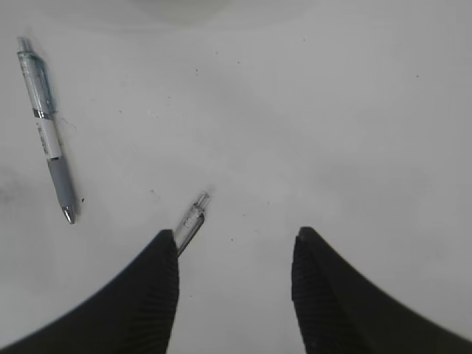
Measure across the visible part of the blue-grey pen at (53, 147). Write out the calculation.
Physical size ≈ 14.9 cm
Endpoints: (24, 37), (74, 221)
Apparent size = √((74 − 24)² + (221 − 37)²) = 191 px
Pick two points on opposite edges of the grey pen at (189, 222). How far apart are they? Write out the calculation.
Physical size ≈ 1.5 cm
Endpoints: (183, 218), (199, 228)
Apparent size = √((199 − 183)² + (228 − 218)²) = 19 px
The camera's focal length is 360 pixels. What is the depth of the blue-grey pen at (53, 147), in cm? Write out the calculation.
Distance = focal length × physical size ÷ apparent size = 360 × 14.9 ÷ 191 = 28.1 cm
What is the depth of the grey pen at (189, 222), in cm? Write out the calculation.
Distance = focal length × physical size ÷ apparent size = 360 × 1.5 ÷ 19 = 28.4 cm
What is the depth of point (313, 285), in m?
0.094
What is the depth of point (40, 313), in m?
0.316
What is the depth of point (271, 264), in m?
0.320
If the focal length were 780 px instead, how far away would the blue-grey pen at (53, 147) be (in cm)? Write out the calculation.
Distance = focal length × physical size ÷ apparent size = 780 × 14.9 ÷ 191 = 60.8 cm
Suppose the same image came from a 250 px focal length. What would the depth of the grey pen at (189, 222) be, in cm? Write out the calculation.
Distance = focal length × physical size ÷ apparent size = 250 × 1.5 ÷ 19 = 19.7 cm
